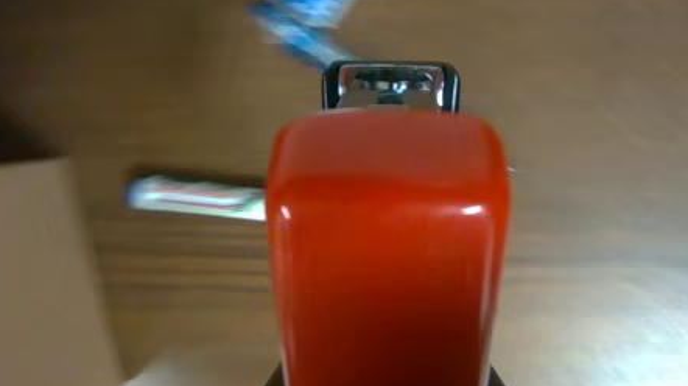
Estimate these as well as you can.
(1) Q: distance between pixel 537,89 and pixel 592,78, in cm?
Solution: 2.6 cm
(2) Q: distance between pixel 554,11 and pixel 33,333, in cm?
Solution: 29.1 cm
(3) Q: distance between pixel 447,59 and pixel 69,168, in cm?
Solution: 21.3 cm
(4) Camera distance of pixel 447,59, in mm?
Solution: 239 mm
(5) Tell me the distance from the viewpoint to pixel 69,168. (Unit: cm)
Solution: 28.9 cm
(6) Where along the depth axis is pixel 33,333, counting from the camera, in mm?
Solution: 255 mm
